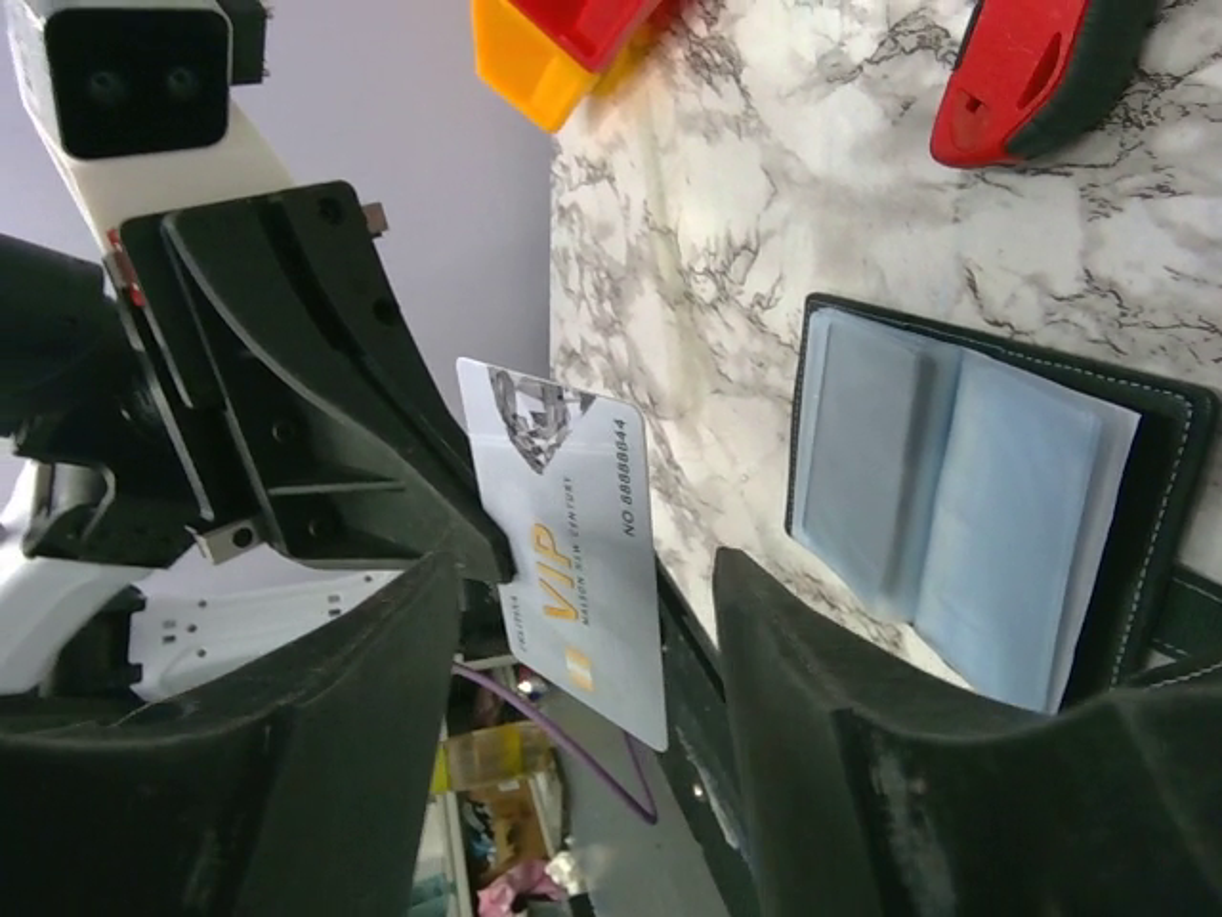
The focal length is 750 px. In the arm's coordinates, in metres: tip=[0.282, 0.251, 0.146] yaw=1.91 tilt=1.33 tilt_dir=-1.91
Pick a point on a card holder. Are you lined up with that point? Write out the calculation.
Card holder: pixel (1177, 411)
Going straight down, the gripper lands at: (621, 557)
Gap right in the picture ≈ 0.022 m
Gap up in the picture ≈ 0.026 m
Picture right, in the arm's axes = (cos(yaw), sin(yaw)) = (cos(1.91), sin(1.91)) = (-0.333, 0.943)
Picture up, in the arm's axes = (-sin(yaw), cos(yaw)) = (-0.943, -0.333)
Move = gap right × picture right + gap up × picture up = 0.022 × (-0.333, 0.943) + 0.026 × (-0.943, -0.333) = (-0.032, 0.012) m
New position = tip + move = (0.282, 0.251) + (-0.032, 0.012) = (0.250, 0.263) m
Length of the move = √((-0.032)² + 0.012²) = 0.034 m
Lined up (within 0.02 m)? 0.034 ≥ 0.02, so no
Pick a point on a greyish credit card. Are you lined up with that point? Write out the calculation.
Greyish credit card: pixel (562, 472)
Going straight down, the gripper lands at: (621, 557)
Gap right in the picture ≈ -0.009 m
Gap up in the picture ≈ 0.017 m
Picture right, in the arm's axes = (cos(yaw), sin(yaw)) = (cos(1.91), sin(1.91)) = (-0.333, 0.943)
Picture up, in the arm's axes = (-sin(yaw), cos(yaw)) = (-0.943, -0.333)
Move = gap right × picture right + gap up × picture up = -0.009 × (-0.333, 0.943) + 0.017 × (-0.943, -0.333) = (-0.013, -0.014) m
New position = tip + move = (0.282, 0.251) + (-0.013, -0.014) = (0.269, 0.237) m
Length of the move = √((-0.013)² + (-0.014)²) = 0.019 m
Lined up (within 0.02 m)? 0.019 < 0.02, so yes
